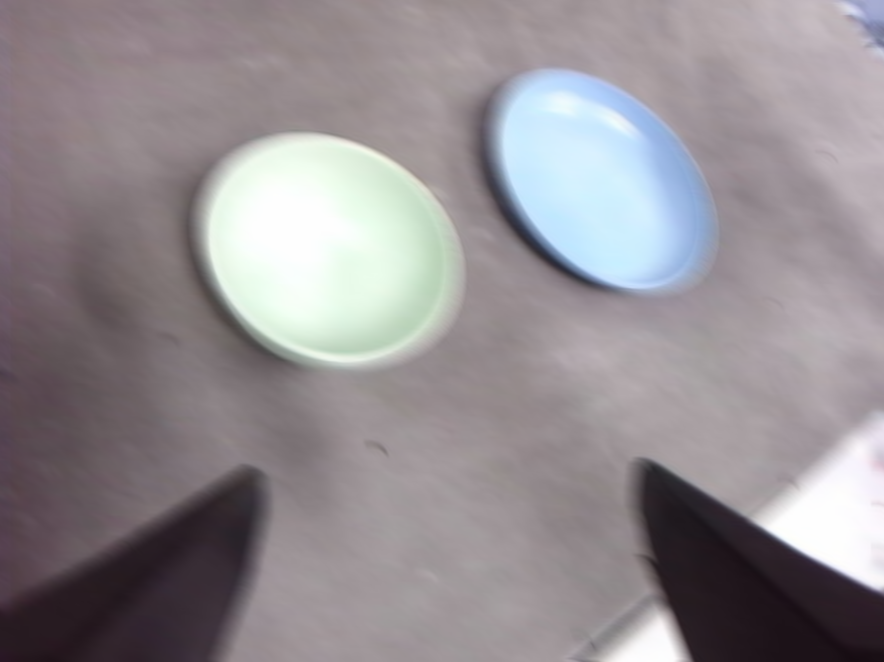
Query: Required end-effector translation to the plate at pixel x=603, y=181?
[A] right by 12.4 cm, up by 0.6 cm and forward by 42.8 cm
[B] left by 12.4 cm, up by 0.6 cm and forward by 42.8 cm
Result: A
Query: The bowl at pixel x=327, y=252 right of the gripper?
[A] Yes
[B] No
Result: B
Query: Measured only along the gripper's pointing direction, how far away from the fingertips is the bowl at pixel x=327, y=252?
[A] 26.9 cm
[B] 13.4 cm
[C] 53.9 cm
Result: A
